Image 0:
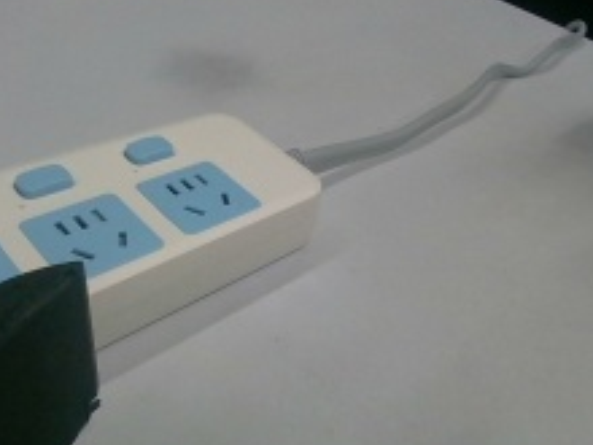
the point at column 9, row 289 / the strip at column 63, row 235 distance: 11 centimeters
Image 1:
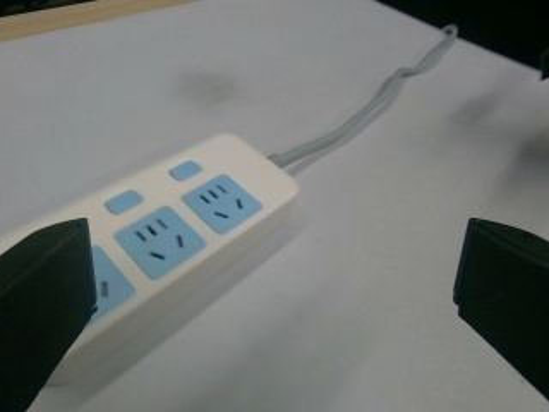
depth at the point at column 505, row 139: 37 centimeters
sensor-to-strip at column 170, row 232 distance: 18 centimeters
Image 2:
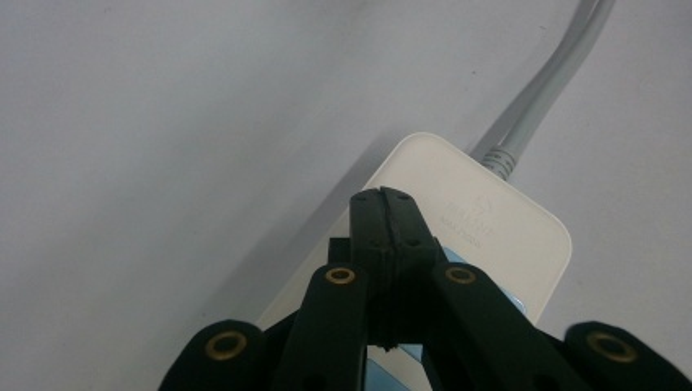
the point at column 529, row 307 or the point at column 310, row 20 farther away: The point at column 310, row 20
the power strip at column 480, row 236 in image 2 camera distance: 12 centimeters
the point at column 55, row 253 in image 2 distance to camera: 14 centimeters
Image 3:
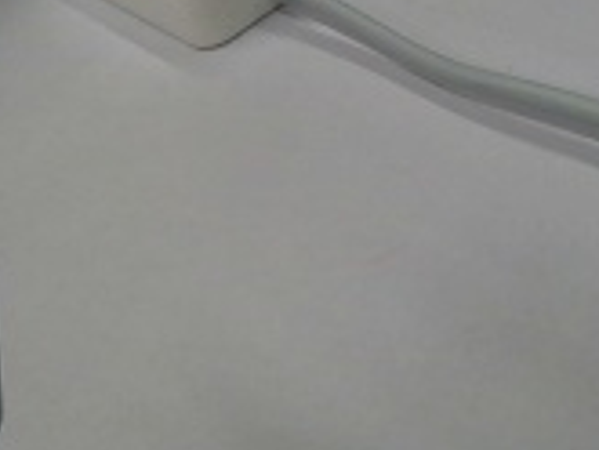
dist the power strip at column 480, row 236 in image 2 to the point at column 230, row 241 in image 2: 9 centimeters
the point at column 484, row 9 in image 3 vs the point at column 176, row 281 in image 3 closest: The point at column 176, row 281 in image 3
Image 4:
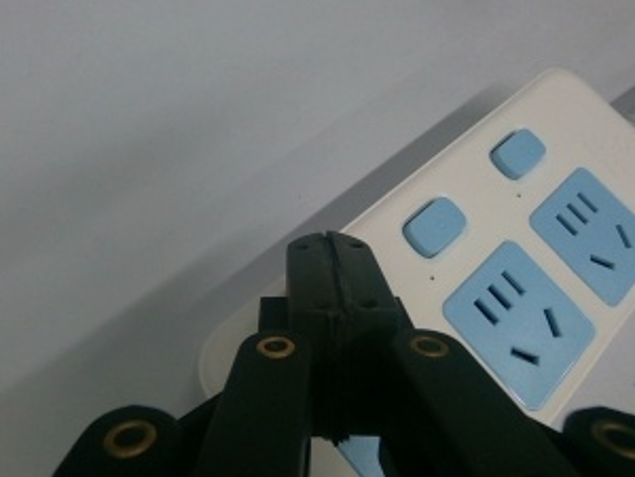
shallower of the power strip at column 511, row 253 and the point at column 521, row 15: The power strip at column 511, row 253
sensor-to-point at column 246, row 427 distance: 5 centimeters
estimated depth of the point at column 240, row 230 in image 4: 14 centimeters
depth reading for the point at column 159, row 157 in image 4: 15 centimeters
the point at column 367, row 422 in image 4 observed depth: 8 centimeters
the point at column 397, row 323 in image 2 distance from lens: 8 centimeters
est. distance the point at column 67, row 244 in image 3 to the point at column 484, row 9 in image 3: 16 centimeters
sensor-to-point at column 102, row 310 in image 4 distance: 12 centimeters
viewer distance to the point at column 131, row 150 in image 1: 26 centimeters
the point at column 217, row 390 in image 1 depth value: 16 centimeters
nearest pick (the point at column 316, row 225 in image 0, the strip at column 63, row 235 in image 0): The strip at column 63, row 235 in image 0
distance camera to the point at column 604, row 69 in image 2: 17 centimeters
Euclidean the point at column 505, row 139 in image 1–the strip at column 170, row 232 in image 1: 34 centimeters
